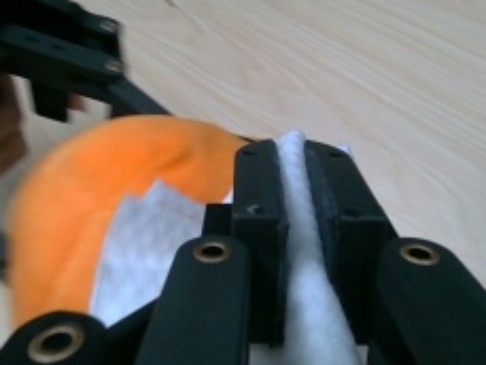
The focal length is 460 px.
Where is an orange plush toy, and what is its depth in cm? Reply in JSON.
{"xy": [141, 149], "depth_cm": 13.4}
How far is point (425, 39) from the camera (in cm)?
33.6
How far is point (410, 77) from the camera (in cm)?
31.0
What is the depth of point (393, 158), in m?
0.264
